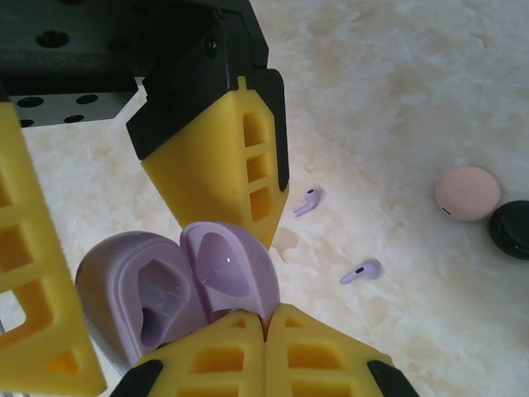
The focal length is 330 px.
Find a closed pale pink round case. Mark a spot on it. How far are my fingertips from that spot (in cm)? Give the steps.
Where the fingertips would meet: at (266, 324), depth ≈ 9.3 cm
Closed pale pink round case: at (468, 192), depth ≈ 27.4 cm
Forward = object depth - fingertip depth = 27.4 - 9.3 = 18.1 cm
Right of the fingertips ≈ 17.2 cm
Down from the fingertips ≈ -4.4 cm
Total distance = sqrt(forward^2 + right^2 + down^2) = sqrt(18.1^2 + 17.2^2 + (-4.4)^2) = 25.4 cm
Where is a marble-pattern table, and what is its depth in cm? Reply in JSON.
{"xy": [413, 99], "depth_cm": 34.0}
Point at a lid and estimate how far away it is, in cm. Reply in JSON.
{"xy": [225, 263], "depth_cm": 9.2}
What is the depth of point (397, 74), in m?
0.36
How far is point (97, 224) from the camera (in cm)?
36.6
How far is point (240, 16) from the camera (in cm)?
9.1
